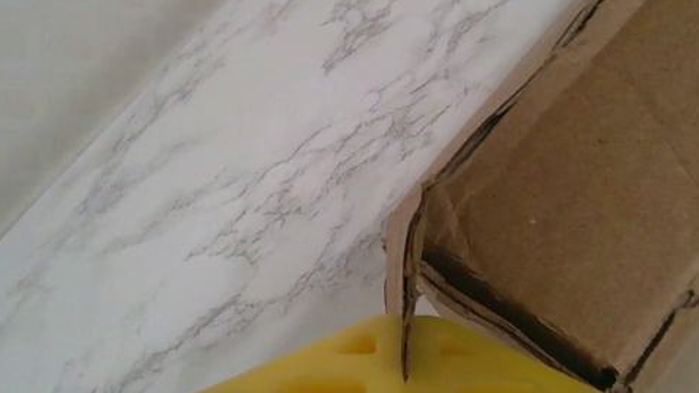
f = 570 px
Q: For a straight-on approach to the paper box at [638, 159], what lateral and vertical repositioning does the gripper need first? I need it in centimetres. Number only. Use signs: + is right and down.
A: 3.8, -2.8
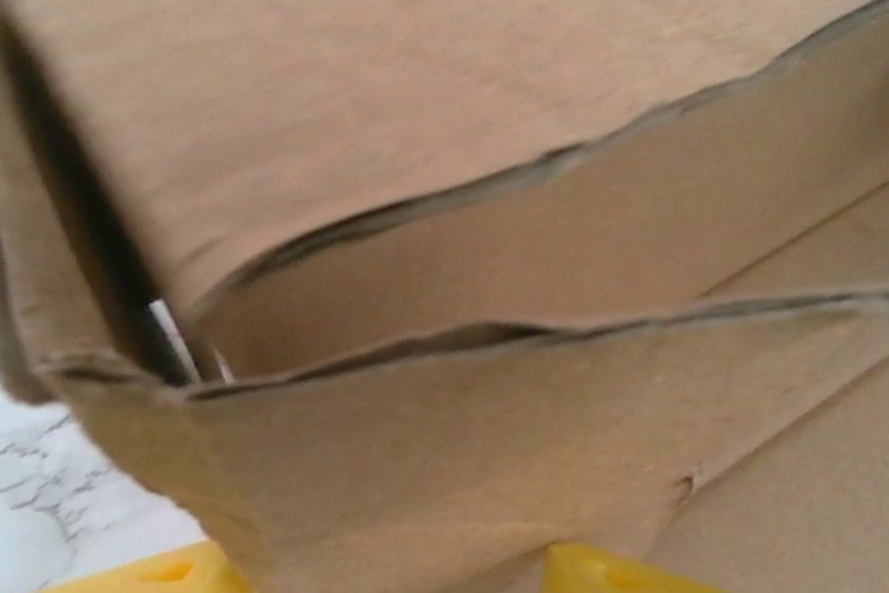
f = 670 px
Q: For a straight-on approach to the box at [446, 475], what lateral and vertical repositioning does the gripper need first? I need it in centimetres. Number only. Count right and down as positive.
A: 0.5, -3.2
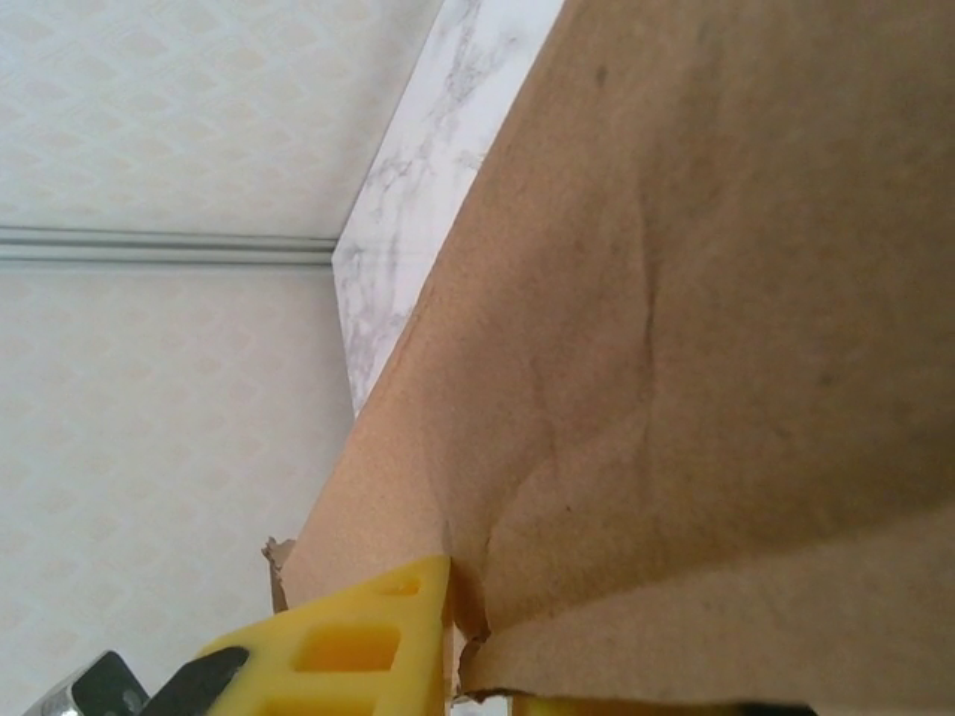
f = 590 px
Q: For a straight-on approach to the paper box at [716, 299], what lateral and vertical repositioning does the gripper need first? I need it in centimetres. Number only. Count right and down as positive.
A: 2.1, -5.5
